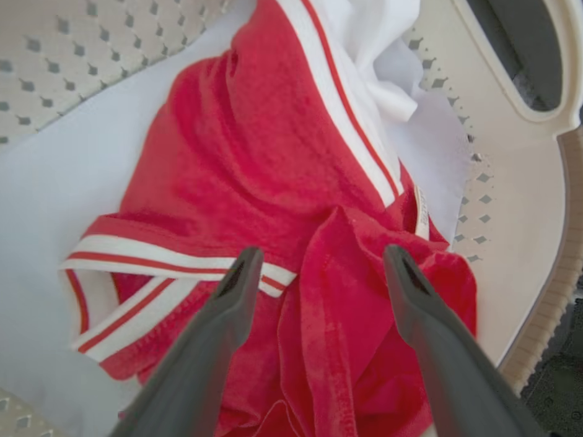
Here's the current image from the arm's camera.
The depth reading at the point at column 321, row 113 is 12.5 cm.
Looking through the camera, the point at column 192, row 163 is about 14.0 cm away.
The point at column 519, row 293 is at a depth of 13.9 cm.
